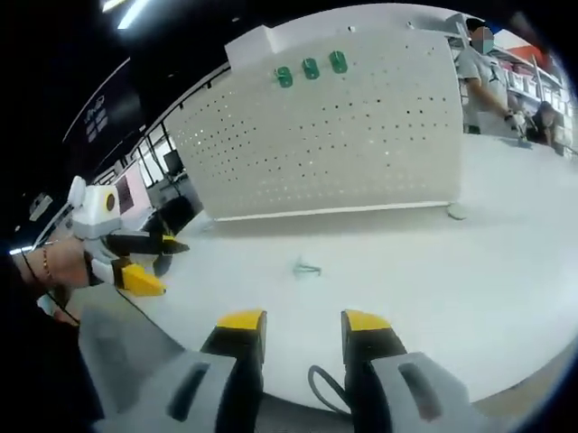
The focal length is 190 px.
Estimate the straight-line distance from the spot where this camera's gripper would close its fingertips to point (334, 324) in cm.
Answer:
12.8

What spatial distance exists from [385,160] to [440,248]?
0.20m

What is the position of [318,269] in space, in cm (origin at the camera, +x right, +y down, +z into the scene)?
(3.0, 8.1, 31.4)

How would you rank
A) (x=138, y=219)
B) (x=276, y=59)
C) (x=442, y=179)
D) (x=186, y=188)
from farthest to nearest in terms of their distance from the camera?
(x=186, y=188)
(x=138, y=219)
(x=442, y=179)
(x=276, y=59)

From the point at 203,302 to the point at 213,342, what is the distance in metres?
0.31

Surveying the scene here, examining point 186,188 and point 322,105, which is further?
point 186,188

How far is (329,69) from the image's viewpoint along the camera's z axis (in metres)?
0.26

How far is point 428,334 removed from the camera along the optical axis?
161mm

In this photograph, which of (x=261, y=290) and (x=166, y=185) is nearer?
(x=261, y=290)

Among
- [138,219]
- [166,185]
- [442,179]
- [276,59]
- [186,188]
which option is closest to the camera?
[276,59]

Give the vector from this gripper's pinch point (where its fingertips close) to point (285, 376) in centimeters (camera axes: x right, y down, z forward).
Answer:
(-2.9, 13.4, 4.7)

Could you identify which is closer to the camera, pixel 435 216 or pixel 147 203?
pixel 435 216

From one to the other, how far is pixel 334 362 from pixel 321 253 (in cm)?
20.0

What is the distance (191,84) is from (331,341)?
4.80 meters

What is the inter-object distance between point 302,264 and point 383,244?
150mm

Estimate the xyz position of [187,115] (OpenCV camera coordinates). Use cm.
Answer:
(-30.5, -28.4, 39.0)

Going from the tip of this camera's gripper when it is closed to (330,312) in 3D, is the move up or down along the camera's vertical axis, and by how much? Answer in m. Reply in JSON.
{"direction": "down", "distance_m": 0.070}

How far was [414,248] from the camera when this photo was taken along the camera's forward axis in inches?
11.08

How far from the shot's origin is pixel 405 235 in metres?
0.31

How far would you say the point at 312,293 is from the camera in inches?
10.90

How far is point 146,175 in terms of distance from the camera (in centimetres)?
446.1

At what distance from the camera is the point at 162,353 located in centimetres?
21.8

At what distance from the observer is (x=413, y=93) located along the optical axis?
237 mm

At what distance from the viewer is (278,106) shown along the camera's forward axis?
13.00 inches

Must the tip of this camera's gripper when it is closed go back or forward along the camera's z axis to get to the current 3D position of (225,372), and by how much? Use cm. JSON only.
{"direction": "back", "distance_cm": 8.3}

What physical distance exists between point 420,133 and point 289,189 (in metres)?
0.31

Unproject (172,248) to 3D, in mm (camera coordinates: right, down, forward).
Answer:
(-197, 42, 243)
